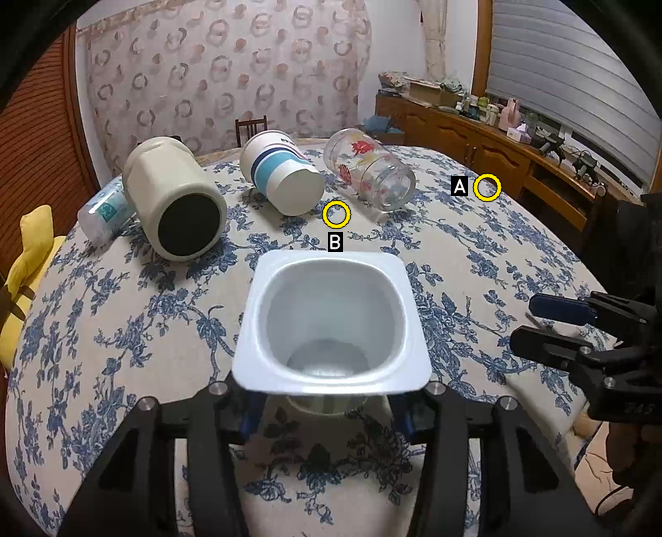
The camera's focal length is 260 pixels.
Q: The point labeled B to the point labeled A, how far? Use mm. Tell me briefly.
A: Estimated: 269 millimeters.
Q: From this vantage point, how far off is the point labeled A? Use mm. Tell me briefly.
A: Somewhere near 327 millimeters.
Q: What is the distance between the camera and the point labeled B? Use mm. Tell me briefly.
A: Close to 239 millimeters.
